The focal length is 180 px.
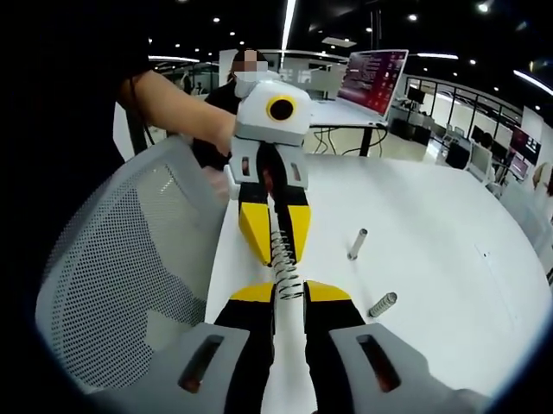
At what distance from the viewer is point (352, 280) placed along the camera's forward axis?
232 mm

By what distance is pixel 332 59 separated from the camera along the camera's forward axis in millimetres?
4120

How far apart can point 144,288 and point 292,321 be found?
18.2 centimetres

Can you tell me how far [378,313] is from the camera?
17.1cm

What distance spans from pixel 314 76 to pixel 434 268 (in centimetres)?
582.0

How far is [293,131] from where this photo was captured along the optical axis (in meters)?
0.170

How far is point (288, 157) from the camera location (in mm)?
186

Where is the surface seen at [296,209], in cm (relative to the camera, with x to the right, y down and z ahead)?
(1.1, 0.4, 16.3)

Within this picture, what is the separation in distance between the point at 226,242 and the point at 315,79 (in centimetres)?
578.1

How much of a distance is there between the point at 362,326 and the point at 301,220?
0.361ft

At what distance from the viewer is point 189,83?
423.7 centimetres

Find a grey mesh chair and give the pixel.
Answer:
(122, 276)

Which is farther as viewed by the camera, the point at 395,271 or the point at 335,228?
the point at 335,228

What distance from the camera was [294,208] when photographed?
16.2 cm

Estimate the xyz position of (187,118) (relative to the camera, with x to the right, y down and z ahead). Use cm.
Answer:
(-16.6, -14.7, 25.8)

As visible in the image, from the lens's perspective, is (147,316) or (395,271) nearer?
(147,316)

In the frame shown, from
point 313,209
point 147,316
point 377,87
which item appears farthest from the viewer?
point 377,87

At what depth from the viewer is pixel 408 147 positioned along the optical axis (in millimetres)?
3445
